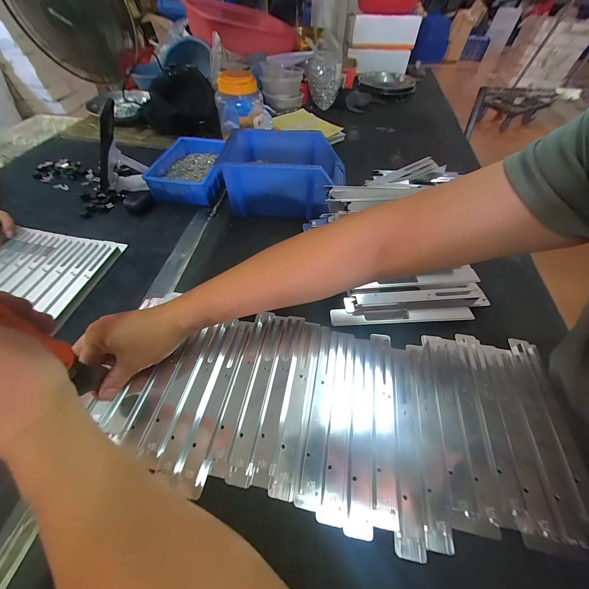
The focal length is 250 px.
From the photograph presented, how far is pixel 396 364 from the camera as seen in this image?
1.106ft

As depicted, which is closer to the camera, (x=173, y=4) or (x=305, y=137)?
(x=305, y=137)

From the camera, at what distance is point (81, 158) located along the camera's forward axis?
617mm

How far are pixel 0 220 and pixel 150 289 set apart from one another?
0.312 m

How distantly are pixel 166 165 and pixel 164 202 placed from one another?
10.7cm

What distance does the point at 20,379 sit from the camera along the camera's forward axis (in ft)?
0.522

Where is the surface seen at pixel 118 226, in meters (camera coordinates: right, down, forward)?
(-0.350, -0.135, 0.498)

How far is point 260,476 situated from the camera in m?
0.269

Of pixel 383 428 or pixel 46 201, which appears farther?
pixel 46 201

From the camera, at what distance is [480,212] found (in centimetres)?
20.9

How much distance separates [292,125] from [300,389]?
80.0 cm

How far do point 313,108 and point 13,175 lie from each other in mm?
858

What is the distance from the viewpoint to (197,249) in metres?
0.477

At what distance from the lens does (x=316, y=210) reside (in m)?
0.499

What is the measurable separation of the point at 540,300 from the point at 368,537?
15.59 inches

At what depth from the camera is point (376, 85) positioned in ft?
2.888

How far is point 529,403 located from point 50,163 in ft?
3.381

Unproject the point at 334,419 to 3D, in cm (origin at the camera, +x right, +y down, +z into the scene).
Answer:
(4.7, 14.7, 29.4)

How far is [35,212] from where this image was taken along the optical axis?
507mm

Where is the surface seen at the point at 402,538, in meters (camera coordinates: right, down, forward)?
(0.105, 0.237, 0.243)

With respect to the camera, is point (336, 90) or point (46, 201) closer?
point (46, 201)

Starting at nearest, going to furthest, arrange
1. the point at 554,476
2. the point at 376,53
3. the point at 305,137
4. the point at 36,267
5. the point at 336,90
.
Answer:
1. the point at 554,476
2. the point at 36,267
3. the point at 305,137
4. the point at 336,90
5. the point at 376,53

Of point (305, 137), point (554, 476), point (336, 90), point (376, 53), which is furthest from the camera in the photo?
point (376, 53)
